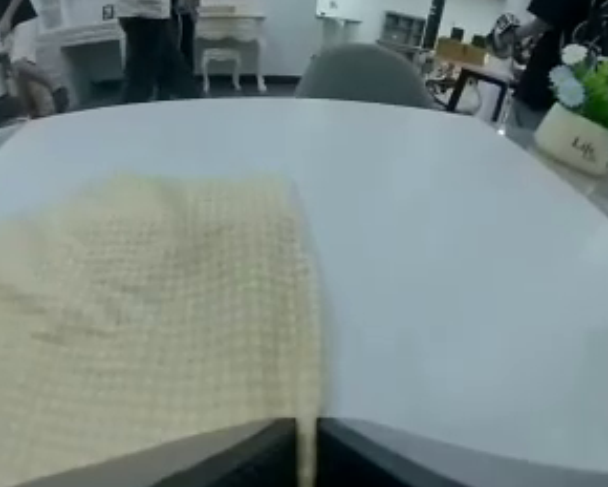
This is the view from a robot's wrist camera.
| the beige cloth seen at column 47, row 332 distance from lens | 0.13 meters |
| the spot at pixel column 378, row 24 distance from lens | 4.98 meters |
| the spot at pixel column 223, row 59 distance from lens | 2.93 meters |
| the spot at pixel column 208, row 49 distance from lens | 2.84 meters |
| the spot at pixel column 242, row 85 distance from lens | 3.20 meters |
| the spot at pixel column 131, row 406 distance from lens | 0.11 meters |
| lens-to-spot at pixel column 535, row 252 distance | 0.23 meters |
